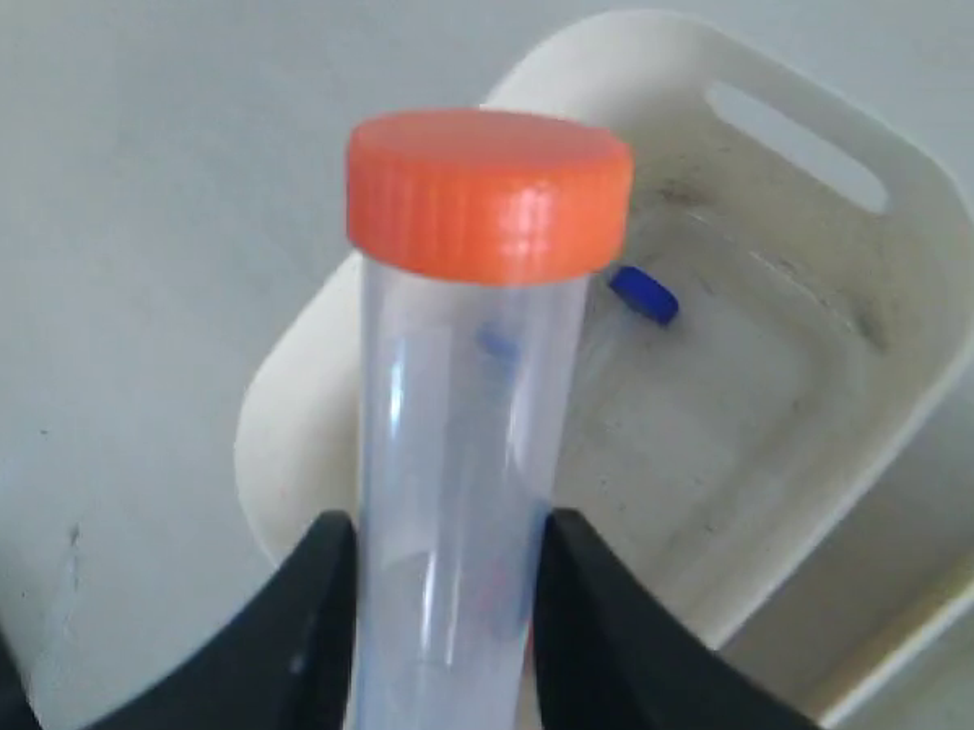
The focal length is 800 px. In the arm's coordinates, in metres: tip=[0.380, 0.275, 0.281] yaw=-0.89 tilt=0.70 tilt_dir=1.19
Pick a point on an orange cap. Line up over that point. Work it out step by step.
Orange cap: at (487, 195)
Where the gripper would land: (666, 563)
Gap right in the picture ≈ 0.022 m, ignoring height (the point only appears left of the landing spot because of the viewpoint)
Gap up in the picture ≈ 0.036 m
Picture right, in the arm's axes = (cos(yaw), sin(yaw)) = (cos(-0.89), sin(-0.89)) = (0.629, -0.777)
Picture up, in the arm's axes = (-sin(yaw), cos(yaw)) = (0.777, 0.629)
Move = gap right × picture right + gap up × picture up = 0.022 × (0.629, -0.777) + 0.036 × (0.777, 0.629) = (0.042, 0.006) m
Target = tip + move = (0.380, 0.275) + (0.042, 0.006) = (0.422, 0.281) m
Distance to move = √(0.042² + 0.006²) = 0.042 m
Lined up already (within 0.02 m)? 0.042 ≥ 0.02, so no
